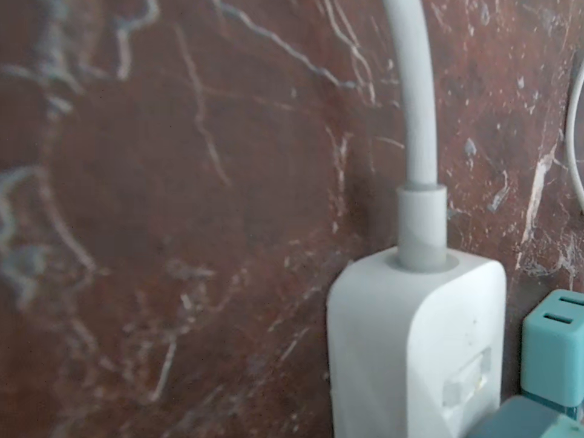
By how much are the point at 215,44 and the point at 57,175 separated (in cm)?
2.9

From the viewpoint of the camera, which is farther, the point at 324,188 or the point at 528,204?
the point at 528,204

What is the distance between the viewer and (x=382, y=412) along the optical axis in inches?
3.13

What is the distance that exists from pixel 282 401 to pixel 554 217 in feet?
0.485

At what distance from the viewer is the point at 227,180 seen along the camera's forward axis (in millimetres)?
77

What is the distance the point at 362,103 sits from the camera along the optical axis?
0.092 metres

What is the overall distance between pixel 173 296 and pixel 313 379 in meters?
0.038

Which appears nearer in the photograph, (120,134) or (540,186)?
(120,134)

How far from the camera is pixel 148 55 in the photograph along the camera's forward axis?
0.226 feet

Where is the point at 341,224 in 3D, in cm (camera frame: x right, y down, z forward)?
(1.2, 0.1, 9.3)

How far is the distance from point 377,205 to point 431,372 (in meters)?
0.040

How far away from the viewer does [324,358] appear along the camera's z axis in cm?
9.5

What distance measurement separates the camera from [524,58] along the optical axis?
0.432ft

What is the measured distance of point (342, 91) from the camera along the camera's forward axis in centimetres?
8.9

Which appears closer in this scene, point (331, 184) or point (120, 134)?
point (120, 134)

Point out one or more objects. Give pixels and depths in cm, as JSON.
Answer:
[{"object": "long white plastic power strip", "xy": [415, 340], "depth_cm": 7.4}, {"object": "red-brown marble tabletop", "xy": [138, 202], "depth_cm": 7.0}]

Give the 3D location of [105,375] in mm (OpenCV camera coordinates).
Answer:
(-27, 23, 71)

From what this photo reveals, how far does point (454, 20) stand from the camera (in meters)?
0.107
